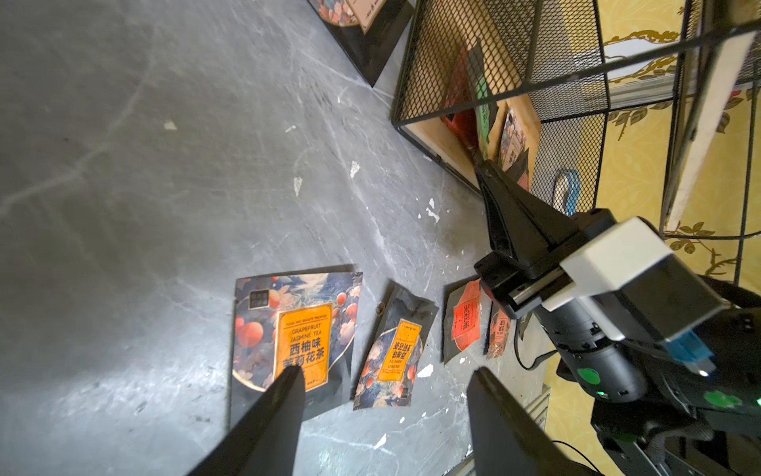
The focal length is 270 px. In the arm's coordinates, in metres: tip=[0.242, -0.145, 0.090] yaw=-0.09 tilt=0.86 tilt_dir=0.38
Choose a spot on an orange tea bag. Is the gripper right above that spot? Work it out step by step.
Orange tea bag: at (296, 330)
Where the gripper would land: (281, 314)
Offset right in the image ≈ 0.008 m
Offset up in the image ≈ -0.011 m
Image right, in the arm's axes = (cos(yaw), sin(yaw)) = (cos(-0.09), sin(-0.09)) = (0.996, -0.090)
Image up, in the arm's axes = (-sin(yaw), cos(yaw)) = (0.090, 0.996)
Move = offset right × image right + offset up × image up = 0.008 × (0.996, -0.090) + (-0.011) × (0.090, 0.996) = (0.007, -0.012) m
Target = tip + move = (0.242, -0.145) + (0.007, -0.012) = (0.249, -0.157) m
Distance to move = √(0.007² + (-0.012)²) = 0.014 m
Lined up (within 0.02 m)? 0.014 < 0.02, so yes
